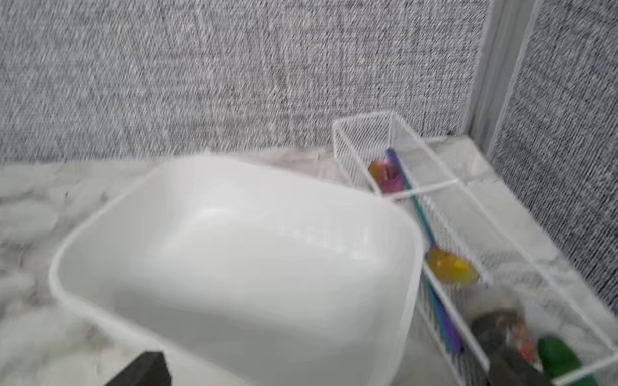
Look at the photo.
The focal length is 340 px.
Quick one: depth of the surface at column 183, row 344?
a) 26.2 cm
b) 42.4 cm
a
Which is farther from the spot the photo was taken from, the surface at column 149, row 90 or the surface at column 514, row 324?
a) the surface at column 149, row 90
b) the surface at column 514, row 324
a
How far away from the viewer does the surface at column 418, row 14 sit?
a) 81.3 cm
b) 39.8 cm
c) 166.1 cm
d) 339.4 cm
b
What is the depth value of the surface at column 179, row 102?
a) 28.7 cm
b) 18.7 cm
c) 44.2 cm
d) 12.2 cm
c
Estimate the camera's range to the surface at column 197, row 87.
a) 43.2 cm
b) 24.3 cm
a
I want to know how far the surface at column 530, row 62 is from the camera.
a) 64.6 cm
b) 38.9 cm
b
What's the distance between the surface at column 179, row 102 and the surface at column 197, row 87?
a) 6.3 cm
b) 3.1 cm
c) 1.5 cm
b
